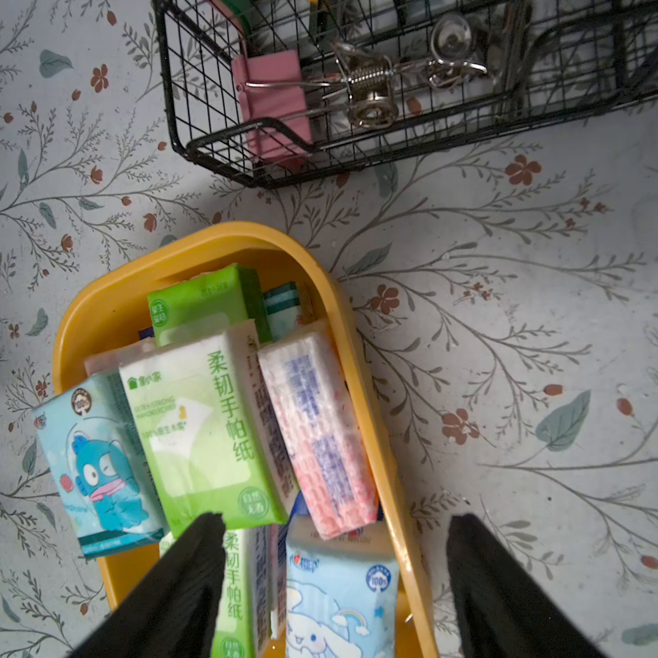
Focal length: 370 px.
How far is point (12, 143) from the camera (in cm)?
29.5
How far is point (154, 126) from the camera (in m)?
0.254
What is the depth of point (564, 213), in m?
0.184
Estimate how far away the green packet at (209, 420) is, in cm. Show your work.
Physical size ~ 7.3 cm
Endpoints: (186, 344), (242, 528)
Apparent size = sqrt((242 - 186)**2 + (528 - 344)**2) = 192 px
Depth = focal length * physical size / apparent size = 370 * 7.3 / 192 = 14.1 cm
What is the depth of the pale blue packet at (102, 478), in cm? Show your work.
Physical size ~ 7.2 cm
Endpoints: (73, 388), (125, 550)
Apparent size = sqrt((125 - 73)**2 + (550 - 388)**2) = 170 px
Depth = focal length * physical size / apparent size = 370 * 7.2 / 170 = 15.7 cm
